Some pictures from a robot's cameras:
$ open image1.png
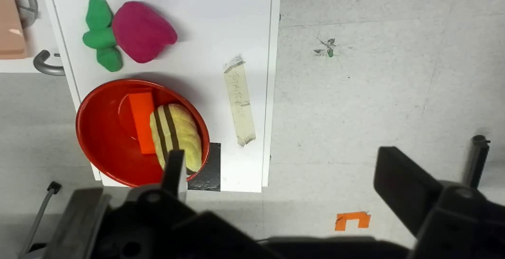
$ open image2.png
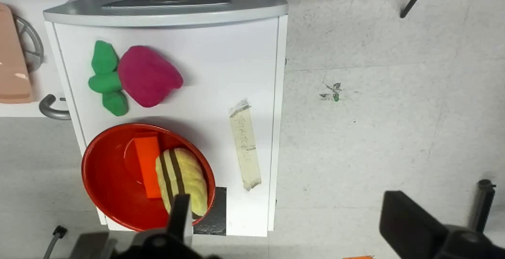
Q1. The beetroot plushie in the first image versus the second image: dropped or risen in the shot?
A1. Risen

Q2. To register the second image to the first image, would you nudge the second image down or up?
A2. Up

